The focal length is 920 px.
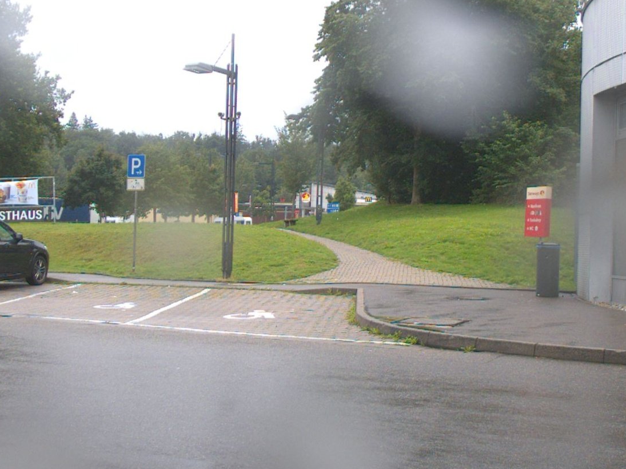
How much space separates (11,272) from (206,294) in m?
5.06

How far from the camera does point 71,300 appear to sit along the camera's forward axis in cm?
1902

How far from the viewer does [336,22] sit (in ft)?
136

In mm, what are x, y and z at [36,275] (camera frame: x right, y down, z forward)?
(-6793, 967, 22656)

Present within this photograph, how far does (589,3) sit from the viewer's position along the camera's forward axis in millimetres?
17478

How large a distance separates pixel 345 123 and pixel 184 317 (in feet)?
110

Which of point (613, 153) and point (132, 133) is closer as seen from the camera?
point (613, 153)

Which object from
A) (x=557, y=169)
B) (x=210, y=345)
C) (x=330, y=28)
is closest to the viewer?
(x=210, y=345)

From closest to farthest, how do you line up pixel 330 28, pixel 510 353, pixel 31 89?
pixel 510 353, pixel 330 28, pixel 31 89

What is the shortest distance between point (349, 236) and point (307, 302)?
63.5 feet

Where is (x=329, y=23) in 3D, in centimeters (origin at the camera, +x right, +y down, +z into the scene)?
(80, -965, 4401)

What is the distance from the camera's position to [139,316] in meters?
15.9

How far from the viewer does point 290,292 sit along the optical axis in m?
19.5

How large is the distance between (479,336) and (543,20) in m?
33.5

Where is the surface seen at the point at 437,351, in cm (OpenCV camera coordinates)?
(151, 135, 1124)

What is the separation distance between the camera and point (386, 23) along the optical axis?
48.3 metres

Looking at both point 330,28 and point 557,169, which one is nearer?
point 557,169

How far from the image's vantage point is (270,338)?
12.6 meters

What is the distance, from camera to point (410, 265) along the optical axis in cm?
2491

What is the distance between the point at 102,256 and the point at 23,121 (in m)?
25.8

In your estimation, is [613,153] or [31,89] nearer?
[613,153]

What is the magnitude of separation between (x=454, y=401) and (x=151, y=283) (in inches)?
590

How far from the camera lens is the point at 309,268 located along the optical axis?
79.0ft
